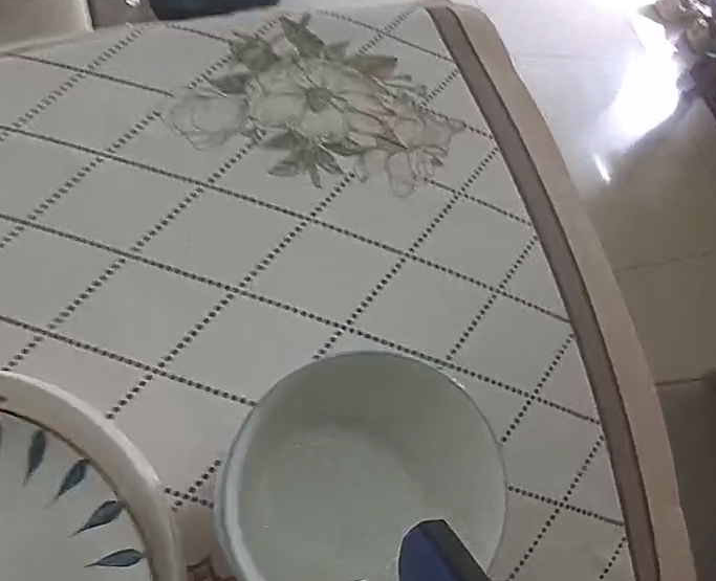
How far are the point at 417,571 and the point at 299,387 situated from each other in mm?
145

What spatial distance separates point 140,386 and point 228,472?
11.4cm

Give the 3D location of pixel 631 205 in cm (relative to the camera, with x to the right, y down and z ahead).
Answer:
(69.5, -21.6, 150.0)

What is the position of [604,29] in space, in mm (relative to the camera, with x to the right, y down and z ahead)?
(791, -778, 1748)

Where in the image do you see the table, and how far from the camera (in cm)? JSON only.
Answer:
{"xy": [62, 223], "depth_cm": 33.3}

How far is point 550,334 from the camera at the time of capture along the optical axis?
1.322 feet

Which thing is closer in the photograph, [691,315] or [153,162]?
[153,162]

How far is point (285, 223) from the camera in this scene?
0.37 m

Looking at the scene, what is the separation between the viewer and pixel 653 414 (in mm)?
409

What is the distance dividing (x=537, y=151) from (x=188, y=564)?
360 millimetres

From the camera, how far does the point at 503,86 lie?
18.43 inches

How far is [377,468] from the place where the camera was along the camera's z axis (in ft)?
0.92

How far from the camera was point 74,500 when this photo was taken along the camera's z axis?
0.26m

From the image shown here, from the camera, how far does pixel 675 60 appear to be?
183.2cm

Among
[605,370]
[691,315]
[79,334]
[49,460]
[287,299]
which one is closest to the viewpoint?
[49,460]

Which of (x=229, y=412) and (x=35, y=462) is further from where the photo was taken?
(x=229, y=412)

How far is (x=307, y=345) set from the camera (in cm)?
35.1

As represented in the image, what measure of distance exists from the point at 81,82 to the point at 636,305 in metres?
1.32
